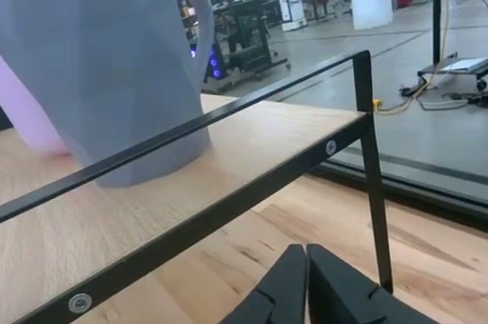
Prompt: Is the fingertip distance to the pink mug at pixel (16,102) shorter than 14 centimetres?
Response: no

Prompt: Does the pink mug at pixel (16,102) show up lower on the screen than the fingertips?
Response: no

